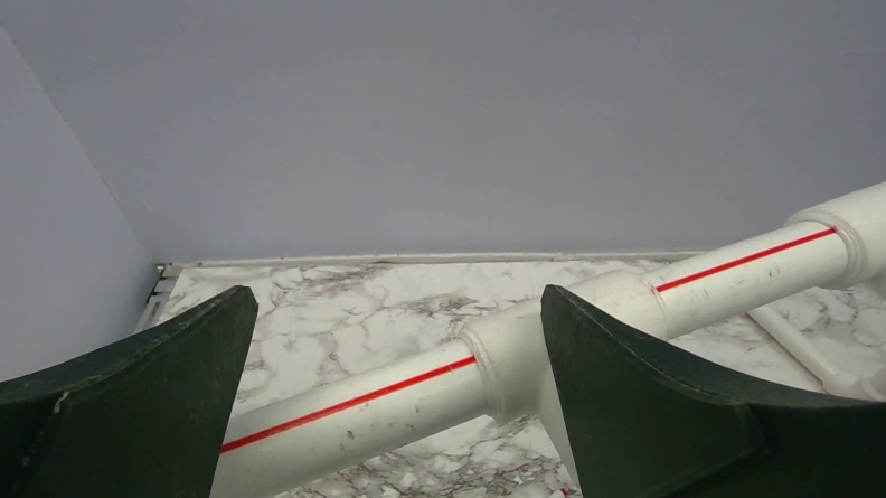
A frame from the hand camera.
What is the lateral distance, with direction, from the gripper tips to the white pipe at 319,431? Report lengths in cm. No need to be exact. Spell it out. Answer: left two centimetres
